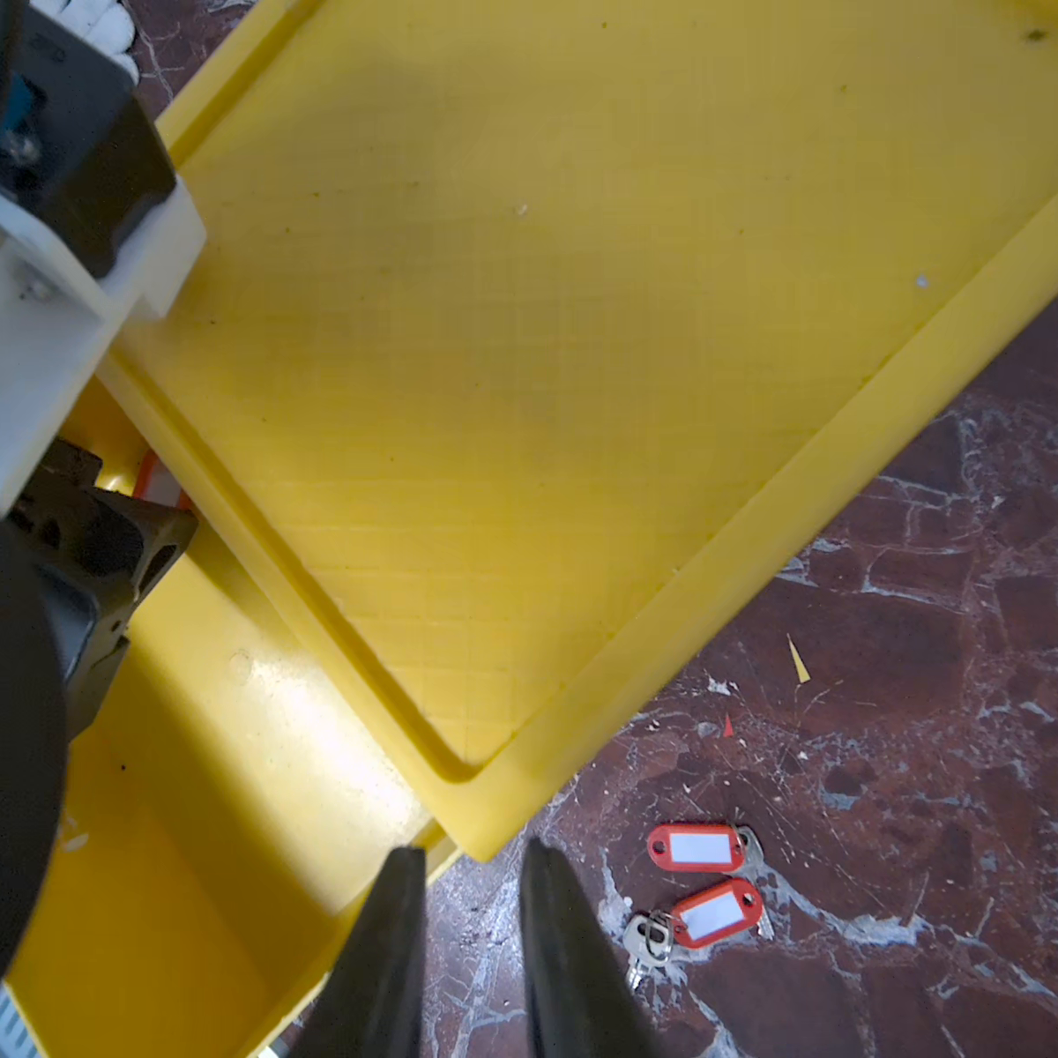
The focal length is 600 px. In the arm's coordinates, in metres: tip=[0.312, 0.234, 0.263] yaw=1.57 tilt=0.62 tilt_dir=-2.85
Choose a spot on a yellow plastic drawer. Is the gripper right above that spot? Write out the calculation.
Yellow plastic drawer: pixel (616, 262)
Where the gripper would land: (502, 814)
Offset right in the picture ~ 0.026 m
Offset up in the picture ~ 0.111 m
Picture right, in the arm's axes = (cos(yaw), sin(yaw)) = (cos(1.57), sin(1.57)) = (0.001, 1.000)
Picture up, in the arm's axes = (-sin(yaw), cos(yaw)) = (-1.000, 0.001)
Move = offset right * picture right + offset up * picture up = 0.026 * (0.001, 1.000) + 0.111 * (-1.000, 0.001) = (-0.111, 0.026) m
Target = tip + move = (0.312, 0.234) + (-0.111, 0.026) = (0.201, 0.260) m
Length of the move = sqrt((-0.111)**2 + 0.026**2) = 0.114 m
Lined up (within 0.02 m)? 0.114 >= 0.02, so no
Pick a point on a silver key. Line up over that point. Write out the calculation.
Silver key: pixel (645, 938)
Where the gripper would land: (502, 814)
Offset right in the picture ~ 0.041 m
Offset up in the picture ~ -0.124 m
Picture right, in the arm's axes = (cos(yaw), sin(yaw)) = (cos(1.57), sin(1.57)) = (0.001, 1.000)
Picture up, in the arm's axes = (-sin(yaw), cos(yaw)) = (-1.000, 0.001)
Move = offset right * picture right + offset up * picture up = 0.041 * (0.001, 1.000) + (-0.124) * (-1.000, 0.001) = (0.124, 0.041) m
Target = tip + move = (0.312, 0.234) + (0.124, 0.041) = (0.436, 0.275) m
Length of the move = sqrt(0.124**2 + 0.041**2) = 0.131 m
Already lined up (within 0.02 m)? 0.131 >= 0.02, so no
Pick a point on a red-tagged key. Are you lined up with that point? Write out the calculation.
Red-tagged key: pixel (722, 909)
Where the gripper would land: (502, 814)
Offset right in the picture ~ 0.081 m
Offset up in the picture ~ -0.105 m
Picture right, in the arm's axes = (cos(yaw), sin(yaw)) = (cos(1.57), sin(1.57)) = (0.001, 1.000)
Picture up, in the arm's axes = (-sin(yaw), cos(yaw)) = (-1.000, 0.001)
Move = offset right * picture right + offset up * picture up = 0.081 * (0.001, 1.000) + (-0.105) * (-1.000, 0.001) = (0.105, 0.081) m
Target = tip + move = (0.312, 0.234) + (0.105, 0.081) = (0.417, 0.315) m
Length of the move = sqrt(0.105**2 + 0.081**2) = 0.133 m
Lined up (within 0.02 m)? 0.133 >= 0.02, so no
